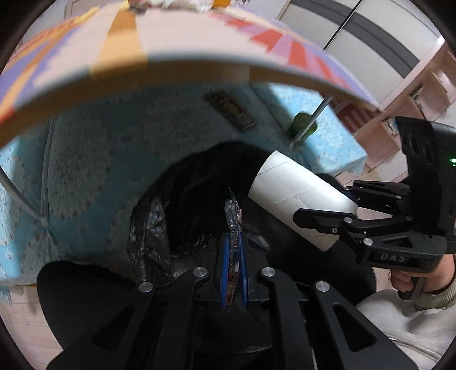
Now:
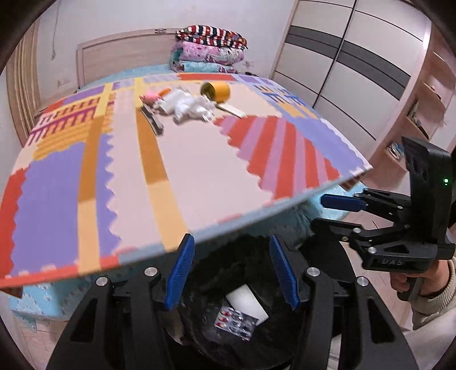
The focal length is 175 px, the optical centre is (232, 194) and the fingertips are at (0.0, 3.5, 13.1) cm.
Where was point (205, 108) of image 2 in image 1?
[199, 3]
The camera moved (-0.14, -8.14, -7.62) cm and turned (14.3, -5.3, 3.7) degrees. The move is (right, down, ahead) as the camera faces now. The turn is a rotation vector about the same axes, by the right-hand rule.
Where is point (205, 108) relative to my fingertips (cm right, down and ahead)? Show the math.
Match in image 1: (199, 3)
Lens distortion: too large to triangulate
Depth ≈ 26.4 cm
Right of the camera ≈ -4.6 cm
Down from the camera ≈ -14.5 cm
From the fingertips = (right, down, depth) - fingertips = (-4.6, -14.5, 26.4) - (0.0, 3.5, 13.1) = (-4.6, -18.0, 13.3) cm
Between the fingers? no
